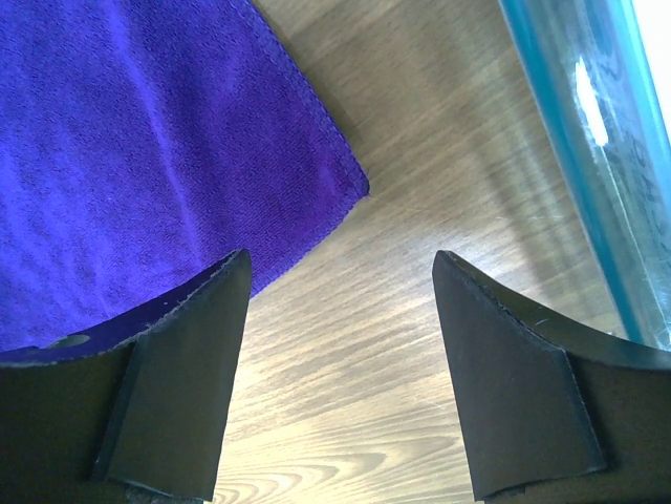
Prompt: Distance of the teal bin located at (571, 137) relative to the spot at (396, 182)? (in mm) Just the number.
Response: 61

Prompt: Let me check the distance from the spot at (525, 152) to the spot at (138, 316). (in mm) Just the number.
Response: 133

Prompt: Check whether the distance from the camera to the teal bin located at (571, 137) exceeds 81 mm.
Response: yes

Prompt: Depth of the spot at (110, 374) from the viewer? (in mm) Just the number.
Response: 64

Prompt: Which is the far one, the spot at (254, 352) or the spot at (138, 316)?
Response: spot at (254, 352)

